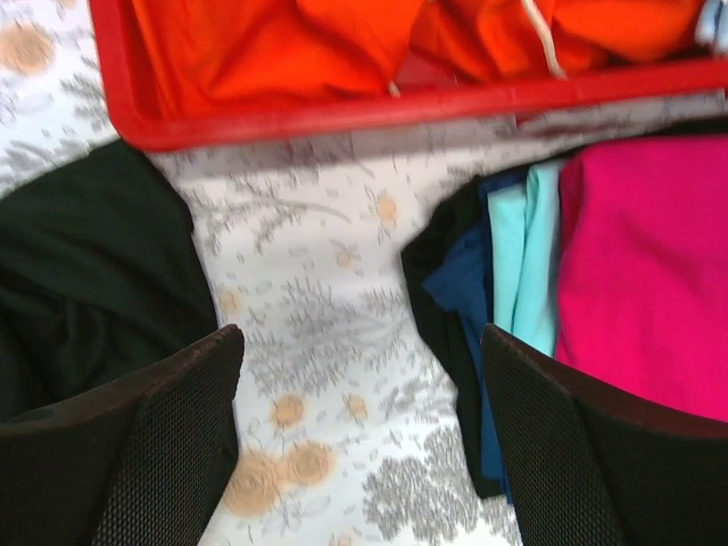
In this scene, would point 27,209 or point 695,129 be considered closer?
point 27,209

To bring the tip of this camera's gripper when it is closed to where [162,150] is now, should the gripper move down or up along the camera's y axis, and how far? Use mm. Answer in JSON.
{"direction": "up", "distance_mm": 77}

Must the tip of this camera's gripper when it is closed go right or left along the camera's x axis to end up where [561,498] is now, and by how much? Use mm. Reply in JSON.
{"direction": "right", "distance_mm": 41}

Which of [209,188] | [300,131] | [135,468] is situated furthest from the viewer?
[209,188]

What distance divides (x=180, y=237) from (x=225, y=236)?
0.090 ft

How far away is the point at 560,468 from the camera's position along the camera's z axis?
0.090 meters

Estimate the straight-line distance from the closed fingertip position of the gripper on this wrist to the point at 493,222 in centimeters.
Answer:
12.8

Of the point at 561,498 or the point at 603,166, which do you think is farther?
the point at 603,166

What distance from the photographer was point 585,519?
80mm

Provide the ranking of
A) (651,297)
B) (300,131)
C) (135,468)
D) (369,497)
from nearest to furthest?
(135,468) < (300,131) < (651,297) < (369,497)

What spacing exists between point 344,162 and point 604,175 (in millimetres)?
149

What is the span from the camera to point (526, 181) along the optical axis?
25.0 centimetres

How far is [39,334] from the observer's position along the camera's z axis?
0.886 ft

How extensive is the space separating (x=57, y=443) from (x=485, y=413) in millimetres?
255

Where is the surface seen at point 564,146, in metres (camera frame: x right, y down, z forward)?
(0.133, -0.087, 0.294)

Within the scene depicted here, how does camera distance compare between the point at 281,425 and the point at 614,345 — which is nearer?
the point at 614,345

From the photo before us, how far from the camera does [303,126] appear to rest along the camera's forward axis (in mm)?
207

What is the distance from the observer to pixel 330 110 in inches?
8.21

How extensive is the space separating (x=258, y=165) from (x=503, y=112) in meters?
0.149

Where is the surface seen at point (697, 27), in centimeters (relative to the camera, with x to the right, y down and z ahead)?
(17.6, -13.2, 23.4)

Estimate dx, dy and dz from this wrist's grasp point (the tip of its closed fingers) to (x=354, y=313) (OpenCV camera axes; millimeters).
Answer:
(-5, 4, 143)

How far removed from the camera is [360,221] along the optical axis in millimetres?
288

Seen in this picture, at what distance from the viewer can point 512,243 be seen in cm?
24.5

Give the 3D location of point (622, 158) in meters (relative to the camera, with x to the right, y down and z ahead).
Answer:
(0.133, -0.062, 0.229)

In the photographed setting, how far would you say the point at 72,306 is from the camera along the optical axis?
26.1 centimetres

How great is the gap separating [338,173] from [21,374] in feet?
0.756

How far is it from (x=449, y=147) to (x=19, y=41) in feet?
0.875
